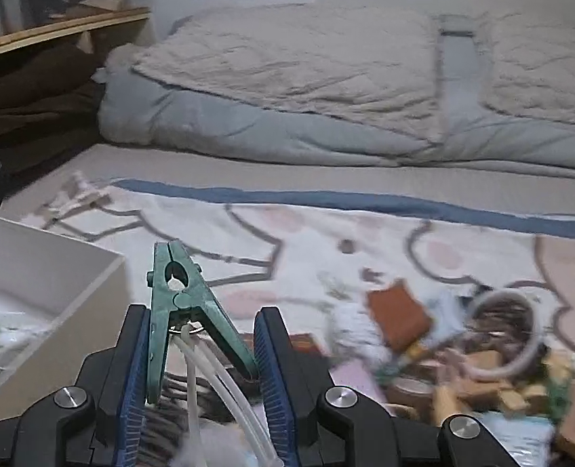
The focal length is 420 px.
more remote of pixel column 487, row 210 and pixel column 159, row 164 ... Pixel column 159, row 164.
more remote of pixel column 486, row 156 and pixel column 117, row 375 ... Pixel column 486, row 156.
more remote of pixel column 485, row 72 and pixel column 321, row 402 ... Pixel column 485, row 72.
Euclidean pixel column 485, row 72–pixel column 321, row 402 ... 38.1 inches.
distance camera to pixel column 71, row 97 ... 30.9 inches.
